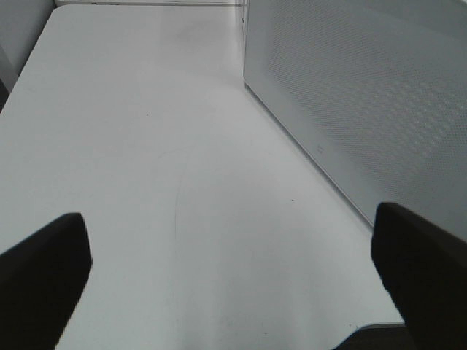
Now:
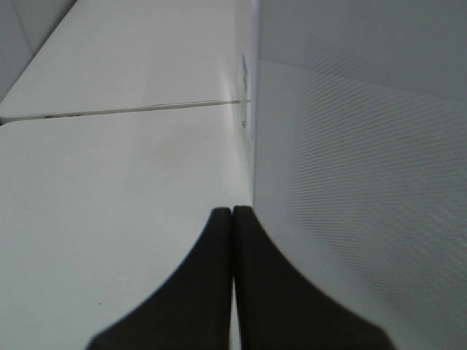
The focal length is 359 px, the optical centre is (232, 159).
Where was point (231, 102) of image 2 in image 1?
[234, 5]
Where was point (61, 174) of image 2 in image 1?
[110, 45]
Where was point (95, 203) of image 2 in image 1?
[136, 65]
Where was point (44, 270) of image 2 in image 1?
[109, 99]
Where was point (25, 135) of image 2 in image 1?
[79, 16]
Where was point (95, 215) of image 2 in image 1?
[138, 72]
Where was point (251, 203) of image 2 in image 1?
[242, 74]
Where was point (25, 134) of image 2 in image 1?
[79, 15]
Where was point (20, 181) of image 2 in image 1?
[82, 47]
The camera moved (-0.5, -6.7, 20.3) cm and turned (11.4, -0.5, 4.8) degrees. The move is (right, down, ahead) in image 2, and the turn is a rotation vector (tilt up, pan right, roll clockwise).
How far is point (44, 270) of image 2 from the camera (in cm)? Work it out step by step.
Match in image 1: (109, 99)
Lens distortion: small
With the camera's turn undone = (109, 99) rotated by (-11.4, 0.5, -4.8) degrees = (112, 181)
Disparity in y = 181 − 270 = -89 px
Pixels from centre = 181 − 159 = 22 px
Depth = (focal length × move down − pixels from centre × move ahead) / disparity = (359 × (-6.7) − 22 × 20.3) / (-89) = (-2405.3 − 446.6) / (-89) = -2851.9 / (-89) = 32.0 cm
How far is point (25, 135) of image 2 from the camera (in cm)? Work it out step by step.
Match in image 1: (79, 16)
Lens distortion: small
With the camera's turn undone = (79, 16) rotated by (-11.4, 0.5, -4.8) degrees = (83, 106)
Disparity in x = 83 − 25 = 58 px
Pixels from centre = 83 − 232 = -149 px
Depth = (focal length × move right − pixels from centre × move ahead) / disparity = (359 × (-0.5) − (-149) × 20.3) / 58 = (-179.5 − (-3024.7)) / 58 = 2845.2 / 58 = 49.1 cm
